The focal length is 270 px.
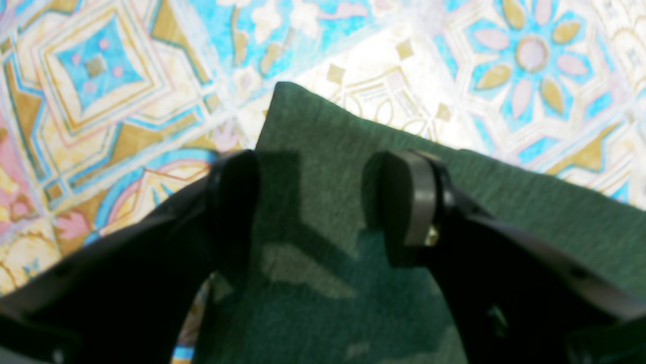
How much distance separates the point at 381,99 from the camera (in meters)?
0.120

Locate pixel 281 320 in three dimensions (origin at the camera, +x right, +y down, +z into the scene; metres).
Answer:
(-0.018, 0.053, 0.107)

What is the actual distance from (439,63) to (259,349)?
0.141 metres

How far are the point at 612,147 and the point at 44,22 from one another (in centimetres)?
25.9

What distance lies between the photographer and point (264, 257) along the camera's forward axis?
0.351ft

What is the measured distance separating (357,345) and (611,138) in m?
0.148

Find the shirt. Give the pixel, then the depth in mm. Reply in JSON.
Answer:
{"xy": [323, 151], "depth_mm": 113}

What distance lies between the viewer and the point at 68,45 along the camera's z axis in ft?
0.377

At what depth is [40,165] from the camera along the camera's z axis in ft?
0.375

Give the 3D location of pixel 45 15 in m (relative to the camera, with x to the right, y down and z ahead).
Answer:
(-0.121, -0.073, 0.114)

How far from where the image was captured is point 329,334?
107mm

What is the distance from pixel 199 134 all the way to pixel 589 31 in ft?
0.590

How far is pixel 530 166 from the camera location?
0.400 ft

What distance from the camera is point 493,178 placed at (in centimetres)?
11.3

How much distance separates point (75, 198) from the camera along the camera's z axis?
11.4cm
